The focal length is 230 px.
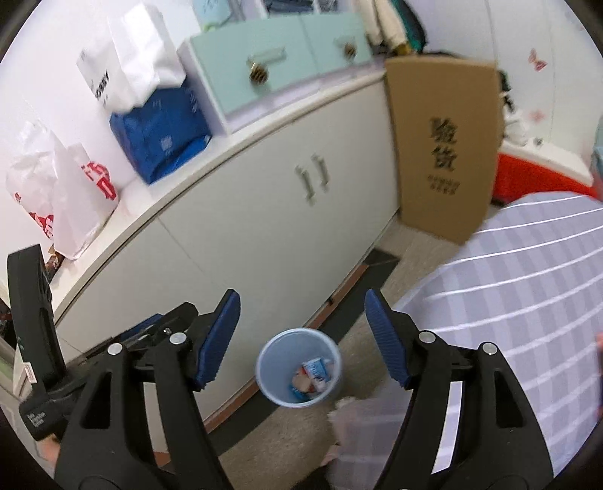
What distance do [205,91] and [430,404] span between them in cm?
64.0

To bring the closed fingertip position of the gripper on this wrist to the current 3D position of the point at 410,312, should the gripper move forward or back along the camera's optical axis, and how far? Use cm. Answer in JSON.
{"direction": "forward", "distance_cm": 6.7}

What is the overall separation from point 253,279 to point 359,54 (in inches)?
36.73

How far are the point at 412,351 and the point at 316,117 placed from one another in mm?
627

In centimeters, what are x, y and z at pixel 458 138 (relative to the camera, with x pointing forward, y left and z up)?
(66.8, -58.0, 35.1)

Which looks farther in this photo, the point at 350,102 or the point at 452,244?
the point at 452,244

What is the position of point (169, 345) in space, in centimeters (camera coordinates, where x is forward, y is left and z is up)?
(6.7, 4.7, -4.0)

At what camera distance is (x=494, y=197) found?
0.977 m

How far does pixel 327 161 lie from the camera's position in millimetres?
667

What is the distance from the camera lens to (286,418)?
66.2 centimetres

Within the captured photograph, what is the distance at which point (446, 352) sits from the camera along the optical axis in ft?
0.205

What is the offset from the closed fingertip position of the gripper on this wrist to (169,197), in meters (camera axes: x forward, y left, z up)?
(0.261, 0.255, 0.104)

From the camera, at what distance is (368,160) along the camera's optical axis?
2.681 ft

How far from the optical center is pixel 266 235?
59.8 centimetres

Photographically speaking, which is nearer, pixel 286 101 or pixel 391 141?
pixel 286 101

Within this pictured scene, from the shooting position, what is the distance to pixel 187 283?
0.471 metres

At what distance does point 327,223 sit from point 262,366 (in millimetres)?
504

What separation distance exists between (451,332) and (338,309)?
0.853 m

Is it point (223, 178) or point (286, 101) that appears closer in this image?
point (223, 178)

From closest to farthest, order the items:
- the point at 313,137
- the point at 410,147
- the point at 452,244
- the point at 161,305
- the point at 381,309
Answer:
the point at 381,309, the point at 161,305, the point at 313,137, the point at 410,147, the point at 452,244

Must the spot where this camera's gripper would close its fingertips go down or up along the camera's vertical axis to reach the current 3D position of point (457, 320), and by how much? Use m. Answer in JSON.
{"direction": "down", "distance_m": 0.035}

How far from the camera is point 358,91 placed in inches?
26.21

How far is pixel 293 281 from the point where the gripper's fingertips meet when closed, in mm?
619

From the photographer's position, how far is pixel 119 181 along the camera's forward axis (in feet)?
2.066

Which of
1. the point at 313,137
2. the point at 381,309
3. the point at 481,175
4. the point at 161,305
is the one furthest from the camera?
the point at 481,175

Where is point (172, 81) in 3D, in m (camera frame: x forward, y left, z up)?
(0.393, 0.299, 0.350)

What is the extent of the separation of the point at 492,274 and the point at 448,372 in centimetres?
16.9
